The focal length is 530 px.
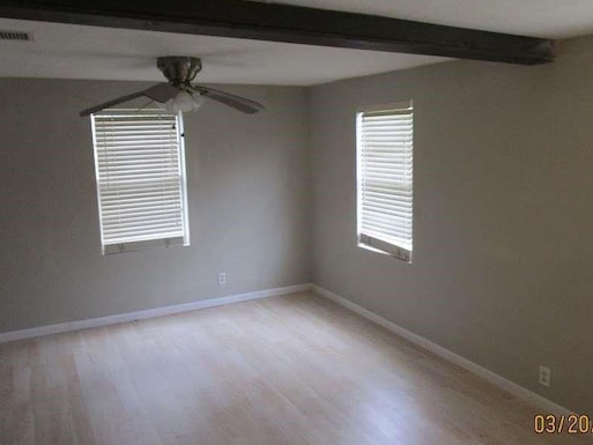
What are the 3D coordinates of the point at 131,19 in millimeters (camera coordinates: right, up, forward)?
(-575, 709, 1875)

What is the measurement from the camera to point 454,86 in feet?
12.3

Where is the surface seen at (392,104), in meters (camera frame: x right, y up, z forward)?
(0.81, 1.00, 4.43)

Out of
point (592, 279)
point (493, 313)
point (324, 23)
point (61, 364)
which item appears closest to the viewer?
point (324, 23)

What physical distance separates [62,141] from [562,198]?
4.06 m

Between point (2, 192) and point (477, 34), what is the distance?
402 cm

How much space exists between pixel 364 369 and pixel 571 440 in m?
1.50

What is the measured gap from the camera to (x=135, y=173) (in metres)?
5.16

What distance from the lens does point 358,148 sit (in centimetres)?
498

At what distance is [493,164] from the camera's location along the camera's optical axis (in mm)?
3487

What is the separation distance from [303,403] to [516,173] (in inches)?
80.8

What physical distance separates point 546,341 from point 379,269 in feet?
5.96

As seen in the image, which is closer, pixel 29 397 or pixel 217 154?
pixel 29 397

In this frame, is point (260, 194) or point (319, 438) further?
point (260, 194)

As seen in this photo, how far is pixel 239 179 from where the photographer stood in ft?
18.3

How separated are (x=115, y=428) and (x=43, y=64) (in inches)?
97.1

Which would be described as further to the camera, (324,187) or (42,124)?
(324,187)

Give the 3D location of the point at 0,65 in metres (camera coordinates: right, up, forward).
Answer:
(-2.04, 1.09, 3.76)

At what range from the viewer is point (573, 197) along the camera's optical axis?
294cm

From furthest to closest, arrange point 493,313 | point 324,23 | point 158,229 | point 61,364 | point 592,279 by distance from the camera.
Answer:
1. point 158,229
2. point 61,364
3. point 493,313
4. point 592,279
5. point 324,23

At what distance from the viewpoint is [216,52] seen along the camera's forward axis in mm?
3309

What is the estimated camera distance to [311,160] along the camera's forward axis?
587 centimetres

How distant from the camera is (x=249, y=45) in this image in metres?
3.07
